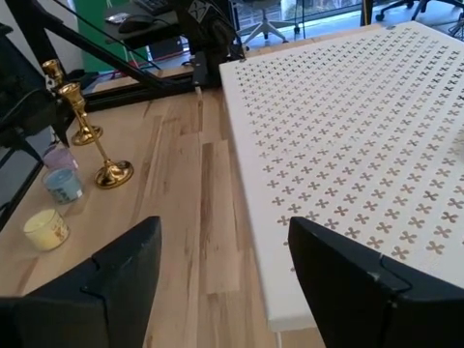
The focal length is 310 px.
required lateral move for the white perforated metal stand at (369, 145) = Right.
the white perforated metal stand at (369, 145) distance along gripper axis = 0.111 metres.
